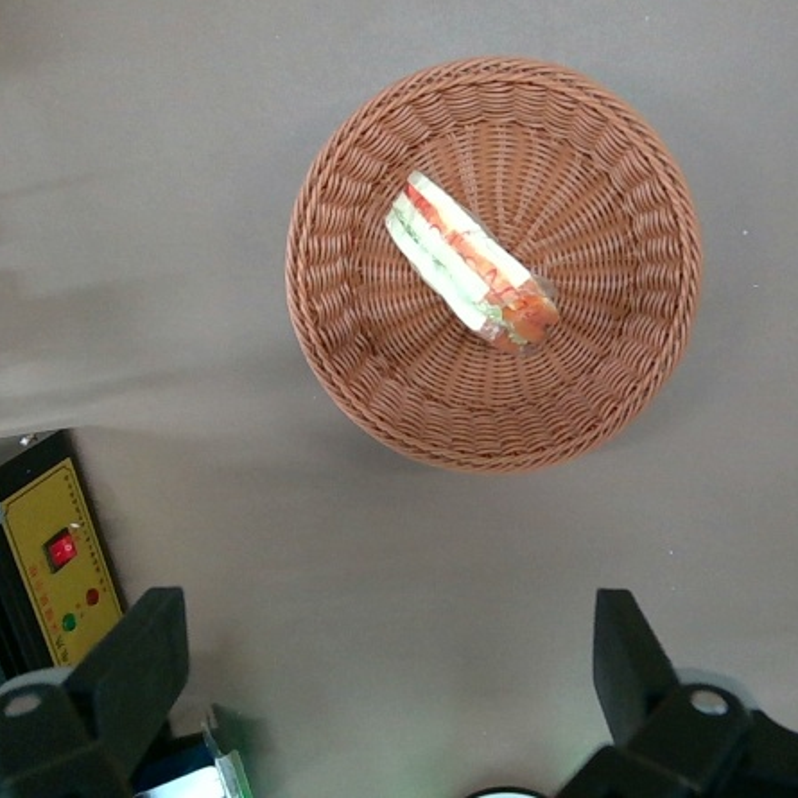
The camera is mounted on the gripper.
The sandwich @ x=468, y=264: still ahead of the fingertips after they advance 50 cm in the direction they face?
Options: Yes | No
No
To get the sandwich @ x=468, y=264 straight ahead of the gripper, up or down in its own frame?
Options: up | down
up
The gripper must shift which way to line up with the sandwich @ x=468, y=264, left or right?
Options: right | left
right
